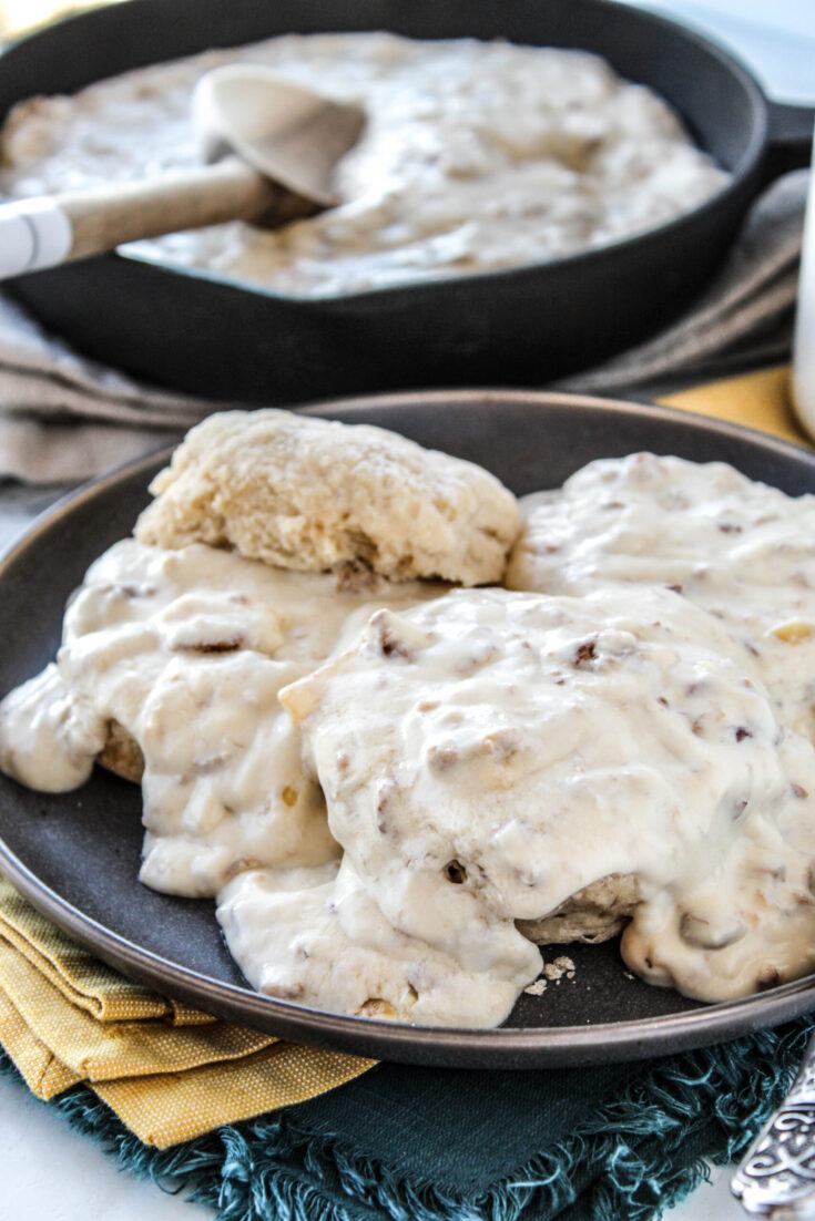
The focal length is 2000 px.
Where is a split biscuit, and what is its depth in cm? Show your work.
Location: (330, 501)
Endpoints: (154, 479), (517, 526)
Size in pixels = sqrt((517 - 154)**2 + (526 - 479)**2) = 366 px
Real size ~ 7.5 cm
Depth = focal length * real size / size in pixels = 2000 * 7.5 / 366 = 41.0 cm
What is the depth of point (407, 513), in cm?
40.3
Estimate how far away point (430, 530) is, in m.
0.402
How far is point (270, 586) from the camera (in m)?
0.408
